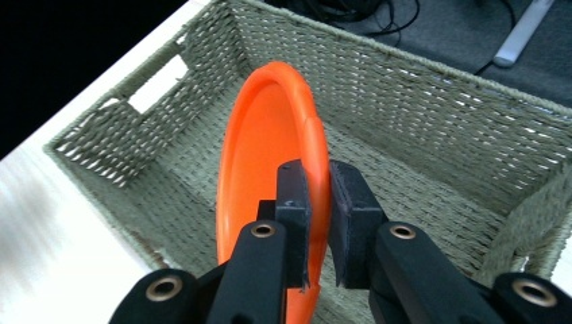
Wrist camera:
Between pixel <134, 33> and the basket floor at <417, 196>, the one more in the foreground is the basket floor at <417, 196>.
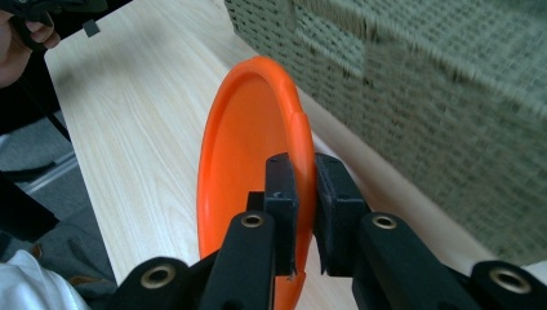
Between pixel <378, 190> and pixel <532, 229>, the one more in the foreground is pixel <532, 229>.
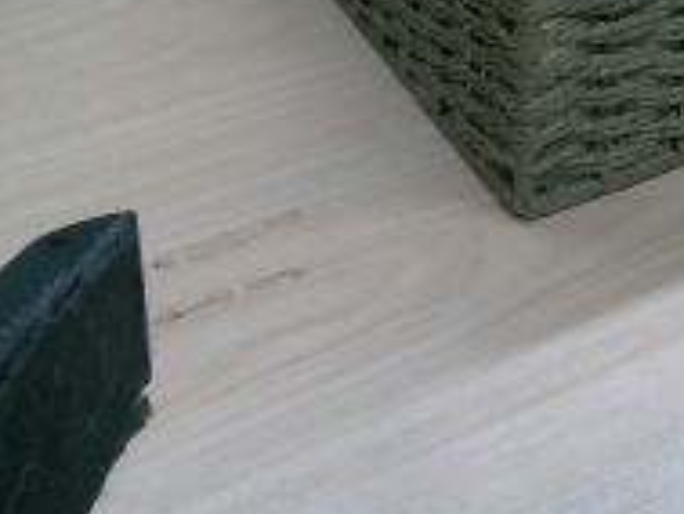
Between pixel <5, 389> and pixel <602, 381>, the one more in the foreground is pixel <5, 389>.
